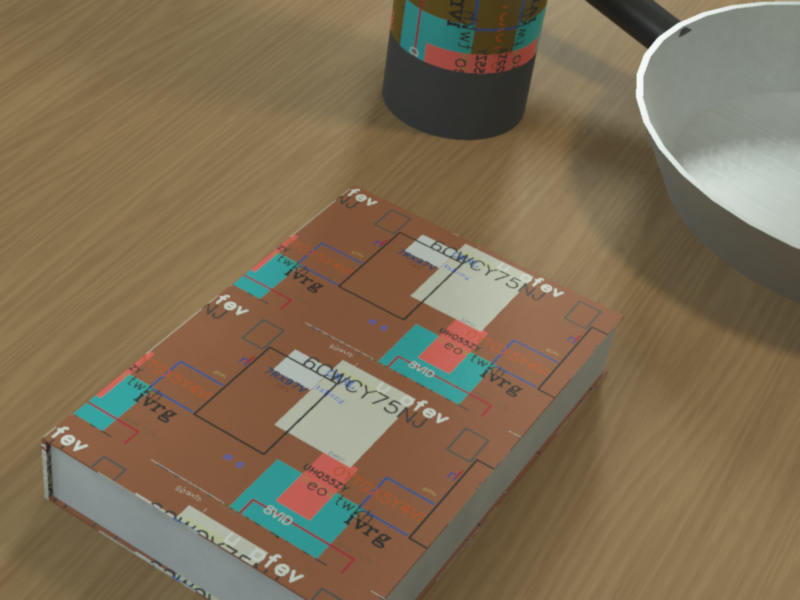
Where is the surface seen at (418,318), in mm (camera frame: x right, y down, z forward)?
(7, 7, 592)

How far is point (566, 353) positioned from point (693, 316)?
10.3 centimetres

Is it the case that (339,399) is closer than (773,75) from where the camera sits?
Yes

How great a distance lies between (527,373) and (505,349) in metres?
0.015

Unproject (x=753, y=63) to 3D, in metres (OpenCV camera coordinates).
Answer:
(0.192, -0.129, 0.803)

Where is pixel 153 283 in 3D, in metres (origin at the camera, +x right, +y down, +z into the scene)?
(-0.107, -0.007, 0.638)

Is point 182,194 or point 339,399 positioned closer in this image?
point 339,399

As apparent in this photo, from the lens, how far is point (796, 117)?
794 millimetres

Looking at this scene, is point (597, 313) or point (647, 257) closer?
point (597, 313)

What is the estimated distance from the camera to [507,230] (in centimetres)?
69.6

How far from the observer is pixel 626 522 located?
566mm

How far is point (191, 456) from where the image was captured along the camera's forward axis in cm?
52.2

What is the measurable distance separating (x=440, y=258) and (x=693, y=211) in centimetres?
13.8

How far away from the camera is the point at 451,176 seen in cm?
72.3

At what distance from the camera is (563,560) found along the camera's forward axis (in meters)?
0.548

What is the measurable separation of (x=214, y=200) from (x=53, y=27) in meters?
0.168

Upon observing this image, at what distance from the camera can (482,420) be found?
0.553m

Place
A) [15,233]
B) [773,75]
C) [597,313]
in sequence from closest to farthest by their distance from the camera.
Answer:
[597,313] < [15,233] < [773,75]

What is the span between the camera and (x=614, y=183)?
735 millimetres

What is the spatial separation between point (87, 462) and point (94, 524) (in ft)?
0.104

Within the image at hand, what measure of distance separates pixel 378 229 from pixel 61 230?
0.472ft

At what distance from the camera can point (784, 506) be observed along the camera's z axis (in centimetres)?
58.2

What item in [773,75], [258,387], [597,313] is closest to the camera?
[258,387]
